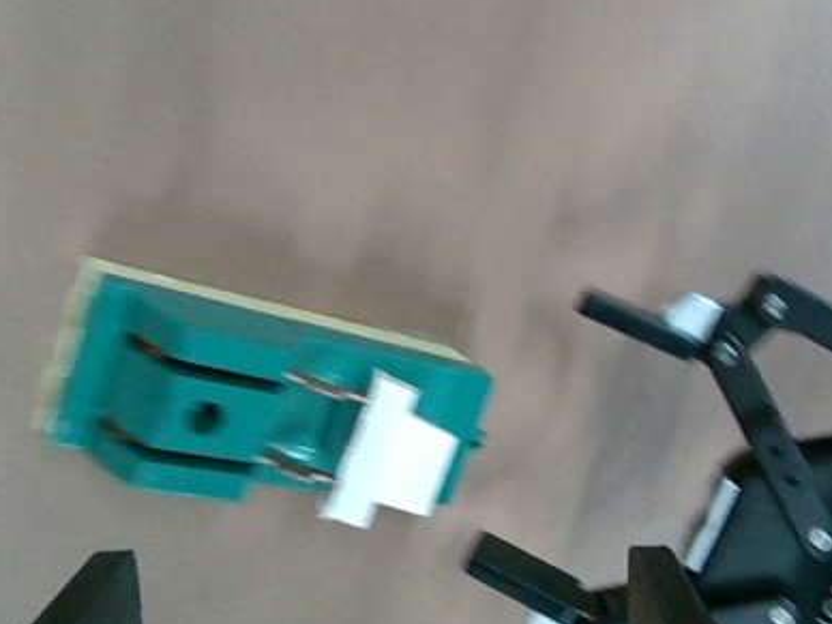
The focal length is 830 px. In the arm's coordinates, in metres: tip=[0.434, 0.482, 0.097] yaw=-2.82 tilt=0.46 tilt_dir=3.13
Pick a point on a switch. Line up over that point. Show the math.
Switch: at (241, 399)
Where the gripper would land: (294, 429)
Offset right in the image ≈ -0.015 m
Offset up in the image ≈ 0.017 m
Image right, in the arm's axes = (cos(yaw), sin(yaw)) = (cos(-2.82), sin(-2.82)) = (-0.949, -0.316)
Image up, in the arm's axes = (-sin(yaw), cos(yaw)) = (0.316, -0.949)
Move = offset right × image right + offset up × image up = -0.015 × (-0.949, -0.316) + 0.017 × (0.316, -0.949) = (0.020, -0.011) m
Goal = tip + move = (0.434, 0.482) + (0.020, -0.011) = (0.454, 0.471) m
Length of the move = √(0.020² + (-0.011)²) = 0.023 m
Already lined up (within 0.02 m)? 0.023 ≥ 0.02, so no
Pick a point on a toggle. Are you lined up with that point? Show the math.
Toggle: at (387, 464)
Where the gripper would land: (294, 429)
Offset right in the image ≈ 0.028 m
Offset up in the image ≈ -0.019 m
Image right, in the arm's axes = (cos(yaw), sin(yaw)) = (cos(-2.82), sin(-2.82)) = (-0.949, -0.316)
Image up, in the arm's axes = (-sin(yaw), cos(yaw)) = (0.316, -0.949)
Move = offset right × image right + offset up × image up = 0.028 × (-0.949, -0.316) + (-0.019) × (0.316, -0.949) = (-0.033, 0.009) m
Goal = tip + move = (0.434, 0.482) + (-0.033, 0.009) = (0.401, 0.491) m
Length of the move = √((-0.033)² + 0.009²) = 0.034 m
Lined up (within 0.02 m)? 0.034 ≥ 0.02, so no
